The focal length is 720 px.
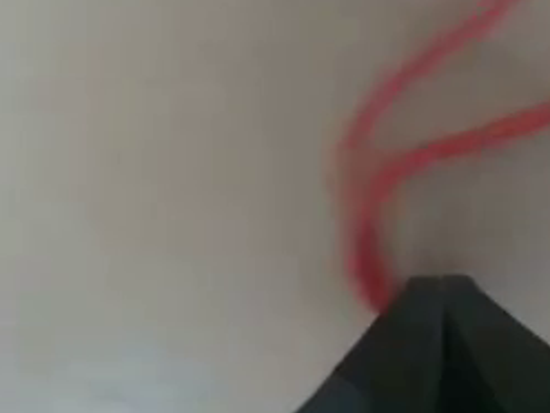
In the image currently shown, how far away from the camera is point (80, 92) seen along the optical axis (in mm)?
97

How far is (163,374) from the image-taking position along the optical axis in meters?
0.112

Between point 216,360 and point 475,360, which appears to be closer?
point 475,360

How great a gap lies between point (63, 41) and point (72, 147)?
0.014m

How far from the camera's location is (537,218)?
3.74 inches

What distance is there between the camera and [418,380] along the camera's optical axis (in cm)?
6.9

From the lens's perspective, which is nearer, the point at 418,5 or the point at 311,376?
the point at 418,5

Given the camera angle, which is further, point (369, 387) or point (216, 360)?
point (216, 360)

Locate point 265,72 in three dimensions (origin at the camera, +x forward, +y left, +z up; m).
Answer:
(0.093, 0.001, 0.017)

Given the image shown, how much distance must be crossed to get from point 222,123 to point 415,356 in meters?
0.040

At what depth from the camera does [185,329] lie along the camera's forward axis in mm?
108

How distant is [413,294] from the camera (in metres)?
0.092

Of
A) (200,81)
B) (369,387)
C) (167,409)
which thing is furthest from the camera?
(167,409)

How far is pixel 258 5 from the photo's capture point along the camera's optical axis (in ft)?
0.294

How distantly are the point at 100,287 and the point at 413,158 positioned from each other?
4.8 cm

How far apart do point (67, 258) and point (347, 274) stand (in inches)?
1.56

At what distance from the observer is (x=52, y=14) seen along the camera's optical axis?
94 mm

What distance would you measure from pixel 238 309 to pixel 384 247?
23 mm

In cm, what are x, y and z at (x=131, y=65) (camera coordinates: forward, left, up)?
(9.5, 1.8, 1.8)

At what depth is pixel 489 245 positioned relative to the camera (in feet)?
0.319

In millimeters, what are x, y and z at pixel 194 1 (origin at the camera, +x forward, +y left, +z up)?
(90, 10, 25)

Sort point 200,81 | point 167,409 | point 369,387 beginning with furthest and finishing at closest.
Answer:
point 167,409
point 200,81
point 369,387

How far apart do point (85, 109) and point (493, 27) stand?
0.176 ft
